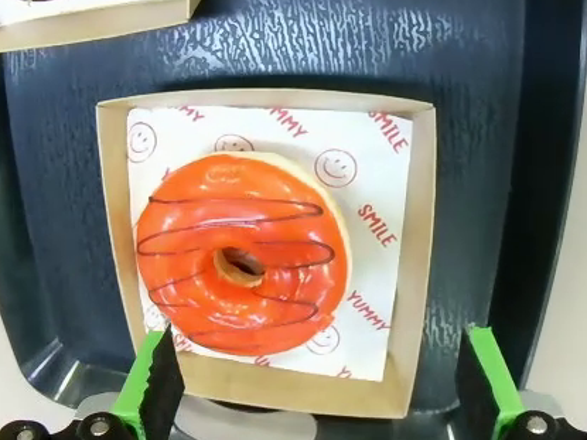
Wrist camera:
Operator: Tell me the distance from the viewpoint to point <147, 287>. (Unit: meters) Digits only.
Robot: 0.216
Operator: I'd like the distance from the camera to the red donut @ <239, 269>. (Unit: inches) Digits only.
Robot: 8.5
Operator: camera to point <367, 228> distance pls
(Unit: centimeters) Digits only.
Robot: 22.0
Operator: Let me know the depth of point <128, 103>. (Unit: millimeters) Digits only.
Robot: 198
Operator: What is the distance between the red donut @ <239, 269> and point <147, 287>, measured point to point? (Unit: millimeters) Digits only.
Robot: 42
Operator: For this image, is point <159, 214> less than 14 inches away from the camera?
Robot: yes
